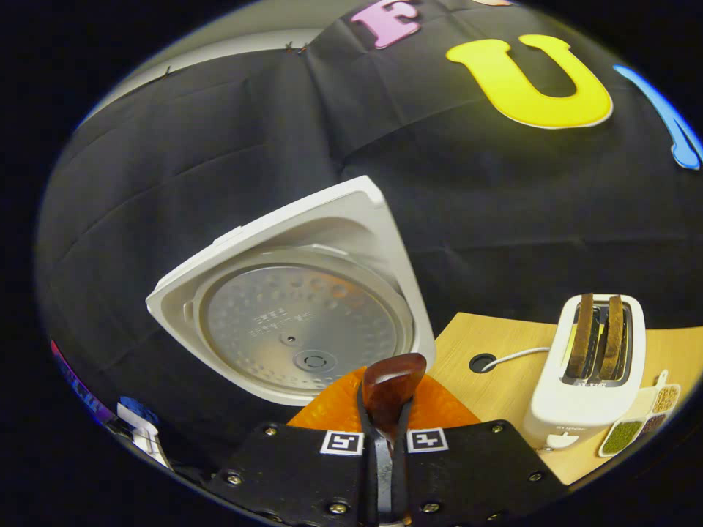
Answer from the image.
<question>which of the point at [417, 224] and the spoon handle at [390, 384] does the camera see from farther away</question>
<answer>The point at [417, 224].</answer>
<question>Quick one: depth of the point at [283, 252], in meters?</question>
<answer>About 0.150 m.</answer>
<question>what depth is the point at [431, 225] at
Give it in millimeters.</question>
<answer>About 527 mm.</answer>
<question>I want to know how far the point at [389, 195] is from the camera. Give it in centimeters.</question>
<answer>About 56.6 cm.</answer>
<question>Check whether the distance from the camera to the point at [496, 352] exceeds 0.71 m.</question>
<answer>No.</answer>
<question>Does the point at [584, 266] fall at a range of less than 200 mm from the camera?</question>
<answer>No.</answer>
